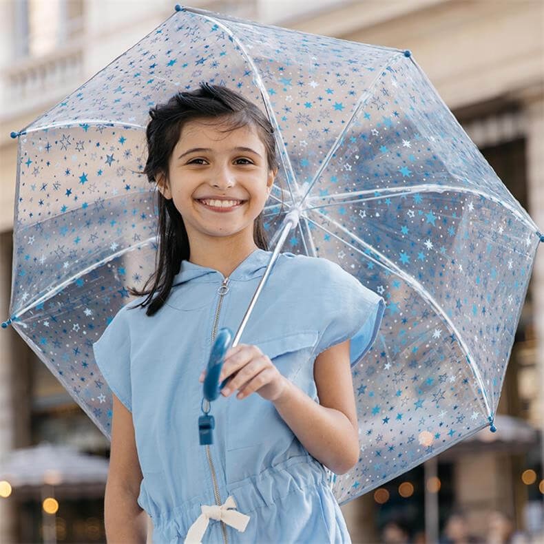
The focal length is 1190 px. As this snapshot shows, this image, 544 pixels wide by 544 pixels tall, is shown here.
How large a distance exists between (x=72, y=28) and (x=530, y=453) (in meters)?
7.55

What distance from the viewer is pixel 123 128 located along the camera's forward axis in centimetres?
285

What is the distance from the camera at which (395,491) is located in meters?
11.7

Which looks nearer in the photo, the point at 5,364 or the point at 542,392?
the point at 542,392

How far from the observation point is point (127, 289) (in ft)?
9.50

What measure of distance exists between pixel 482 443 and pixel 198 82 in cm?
803

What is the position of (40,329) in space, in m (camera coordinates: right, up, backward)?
(-0.56, -0.14, -2.90)

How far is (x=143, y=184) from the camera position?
9.55 feet

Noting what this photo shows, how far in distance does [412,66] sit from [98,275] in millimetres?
923

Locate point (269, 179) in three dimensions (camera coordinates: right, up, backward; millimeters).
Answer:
(-5, 183, -2355)

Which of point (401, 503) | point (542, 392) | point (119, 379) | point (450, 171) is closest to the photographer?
point (119, 379)

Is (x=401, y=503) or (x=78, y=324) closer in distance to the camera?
(x=78, y=324)

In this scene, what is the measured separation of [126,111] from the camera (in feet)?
9.15

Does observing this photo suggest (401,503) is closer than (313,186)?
No

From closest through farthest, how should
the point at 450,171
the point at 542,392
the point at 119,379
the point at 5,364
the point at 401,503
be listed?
1. the point at 119,379
2. the point at 450,171
3. the point at 542,392
4. the point at 401,503
5. the point at 5,364

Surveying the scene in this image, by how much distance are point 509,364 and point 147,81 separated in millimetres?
8239

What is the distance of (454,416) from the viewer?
2805 millimetres

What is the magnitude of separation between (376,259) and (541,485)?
790 centimetres

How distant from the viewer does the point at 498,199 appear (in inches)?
115

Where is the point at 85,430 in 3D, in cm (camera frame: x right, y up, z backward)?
(-225, -192, -1439)

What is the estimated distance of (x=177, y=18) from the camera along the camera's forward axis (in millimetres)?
2713

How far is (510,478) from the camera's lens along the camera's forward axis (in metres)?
10.9

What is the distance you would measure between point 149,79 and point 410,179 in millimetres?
667
